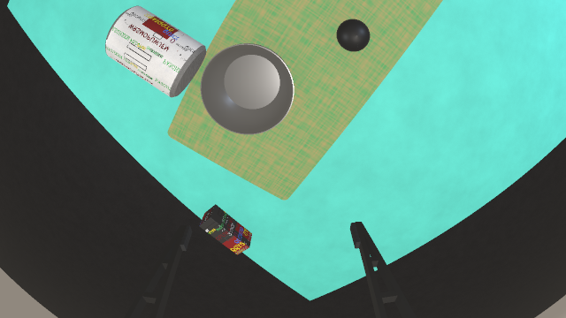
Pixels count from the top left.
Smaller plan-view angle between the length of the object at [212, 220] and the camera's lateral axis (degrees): 48°
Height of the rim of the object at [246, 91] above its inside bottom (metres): 0.044 m
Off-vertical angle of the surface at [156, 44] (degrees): 59°
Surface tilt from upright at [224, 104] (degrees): 32°
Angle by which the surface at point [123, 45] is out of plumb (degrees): 88°
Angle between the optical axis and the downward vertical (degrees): 29°
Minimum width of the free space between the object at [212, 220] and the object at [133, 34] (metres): 0.196 m
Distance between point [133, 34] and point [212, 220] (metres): 0.292 m
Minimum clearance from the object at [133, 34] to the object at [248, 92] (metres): 0.014 m
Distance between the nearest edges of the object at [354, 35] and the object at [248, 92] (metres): 0.067 m
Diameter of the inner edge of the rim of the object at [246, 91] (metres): 0.106 m
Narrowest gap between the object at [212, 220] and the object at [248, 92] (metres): 0.160 m
